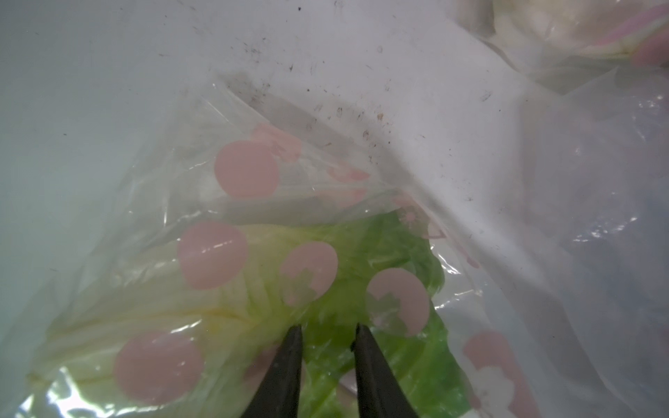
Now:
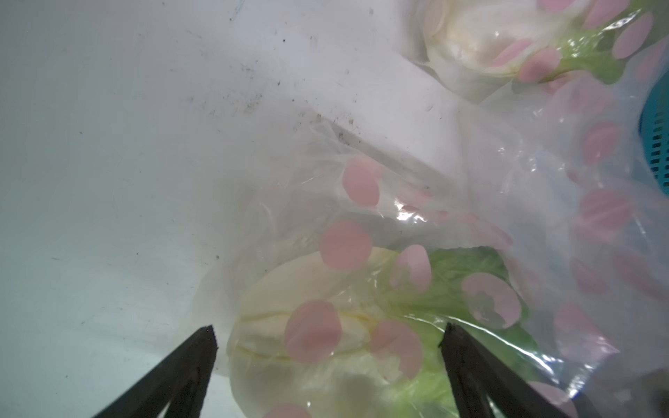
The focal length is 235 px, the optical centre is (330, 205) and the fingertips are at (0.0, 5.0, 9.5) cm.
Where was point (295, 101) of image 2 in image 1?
[311, 92]
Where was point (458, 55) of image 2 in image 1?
[547, 28]
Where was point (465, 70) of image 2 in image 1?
[550, 47]
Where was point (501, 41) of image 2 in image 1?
[621, 9]
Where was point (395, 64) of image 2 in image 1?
[449, 37]
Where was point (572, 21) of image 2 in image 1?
out of view
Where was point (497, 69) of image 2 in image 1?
[600, 48]
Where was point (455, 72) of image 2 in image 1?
[534, 50]
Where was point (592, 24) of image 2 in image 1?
out of view
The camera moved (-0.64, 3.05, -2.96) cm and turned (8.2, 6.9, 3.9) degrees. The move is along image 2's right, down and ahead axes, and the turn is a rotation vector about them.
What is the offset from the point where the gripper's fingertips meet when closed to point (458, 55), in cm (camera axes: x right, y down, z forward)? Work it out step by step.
Match in image 1: (547, 28)
Lens distortion: small, but non-square pixels can throw off triangulation
Estimated depth ≈ 17.5 cm
Right of the camera ≈ 9.6 cm
Down from the camera ≈ -10.5 cm
Offset = (right, down, depth) - fingertips = (9.6, -10.5, 17.5) - (0.0, 5.0, 9.5) = (9.6, -15.5, 8.0) cm
Between the fingers? no
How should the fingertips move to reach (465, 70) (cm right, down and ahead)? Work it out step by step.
Match in image 1: (550, 47)
Lens distortion: small, but non-square pixels can throw off triangulation
Estimated depth ≈ 18.3 cm
Right of the camera ≈ 10.5 cm
Down from the camera ≈ -9.9 cm
Offset = (right, down, depth) - fingertips = (10.5, -9.9, 18.3) - (0.0, 5.0, 9.5) = (10.5, -14.9, 8.8) cm
Between the fingers? no
